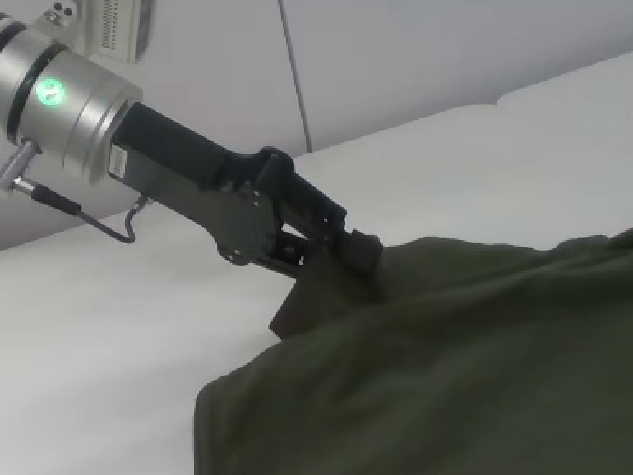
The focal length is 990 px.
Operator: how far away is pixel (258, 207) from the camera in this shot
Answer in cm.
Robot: 49.9 centimetres.
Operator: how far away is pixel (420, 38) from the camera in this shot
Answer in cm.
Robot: 88.0 centimetres.
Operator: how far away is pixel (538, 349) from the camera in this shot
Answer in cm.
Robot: 49.5 centimetres.
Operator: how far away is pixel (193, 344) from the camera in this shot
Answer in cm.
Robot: 58.3 centimetres.
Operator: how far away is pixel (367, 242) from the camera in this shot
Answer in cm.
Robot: 55.8 centimetres.
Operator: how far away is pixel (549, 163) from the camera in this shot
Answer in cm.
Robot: 73.3 centimetres.
